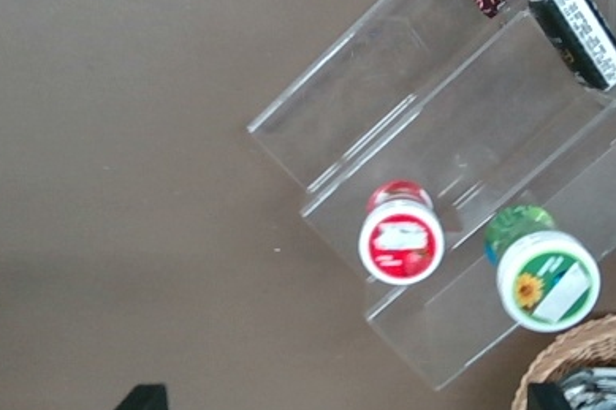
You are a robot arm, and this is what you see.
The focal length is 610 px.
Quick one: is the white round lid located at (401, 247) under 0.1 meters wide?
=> Yes.
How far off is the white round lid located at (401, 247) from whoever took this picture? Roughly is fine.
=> Approximately 40 centimeters.
